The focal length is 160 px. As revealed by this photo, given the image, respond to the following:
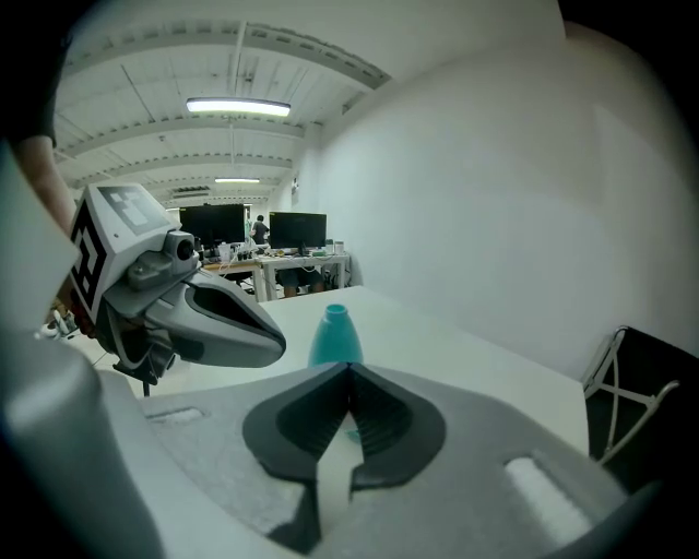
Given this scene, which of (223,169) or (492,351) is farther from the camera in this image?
(223,169)

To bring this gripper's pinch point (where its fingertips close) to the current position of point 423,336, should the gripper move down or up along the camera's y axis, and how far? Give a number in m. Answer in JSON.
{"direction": "down", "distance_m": 0.082}

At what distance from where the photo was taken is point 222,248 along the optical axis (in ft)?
3.927

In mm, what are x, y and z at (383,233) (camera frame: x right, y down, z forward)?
(291, -449, 1474)

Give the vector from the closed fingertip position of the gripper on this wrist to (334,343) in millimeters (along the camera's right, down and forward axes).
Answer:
(-12, 12, 59)

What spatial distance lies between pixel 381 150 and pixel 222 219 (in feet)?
5.264

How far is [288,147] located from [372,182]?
9.255 ft

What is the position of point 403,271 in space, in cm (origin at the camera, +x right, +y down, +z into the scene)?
(43.7, -8.7, 137.0)

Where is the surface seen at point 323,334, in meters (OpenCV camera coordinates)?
(-0.031, 0.057, 0.169)

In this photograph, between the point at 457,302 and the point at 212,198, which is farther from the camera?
the point at 212,198

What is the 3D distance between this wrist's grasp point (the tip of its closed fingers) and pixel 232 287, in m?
0.128

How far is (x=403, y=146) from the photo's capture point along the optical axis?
3.648ft

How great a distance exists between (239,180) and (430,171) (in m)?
4.457

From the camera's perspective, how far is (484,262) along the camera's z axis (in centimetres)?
83.1

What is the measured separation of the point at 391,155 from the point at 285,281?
1.641m

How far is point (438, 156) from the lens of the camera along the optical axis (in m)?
0.913

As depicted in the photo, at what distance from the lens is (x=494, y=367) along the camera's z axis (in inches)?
9.87

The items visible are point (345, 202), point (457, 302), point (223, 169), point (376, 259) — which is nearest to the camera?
point (457, 302)

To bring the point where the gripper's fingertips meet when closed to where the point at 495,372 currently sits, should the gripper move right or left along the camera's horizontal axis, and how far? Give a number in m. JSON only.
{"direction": "right", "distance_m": 0.286}

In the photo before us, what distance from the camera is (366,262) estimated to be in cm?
173.3

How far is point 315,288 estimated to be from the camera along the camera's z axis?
6.551 ft

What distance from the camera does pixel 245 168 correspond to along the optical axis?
343.6cm

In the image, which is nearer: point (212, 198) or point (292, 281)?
point (292, 281)

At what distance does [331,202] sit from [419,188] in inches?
53.01

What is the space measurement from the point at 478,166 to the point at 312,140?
2510mm

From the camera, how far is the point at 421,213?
1138 mm

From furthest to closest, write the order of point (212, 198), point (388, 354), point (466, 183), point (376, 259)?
point (212, 198)
point (376, 259)
point (466, 183)
point (388, 354)
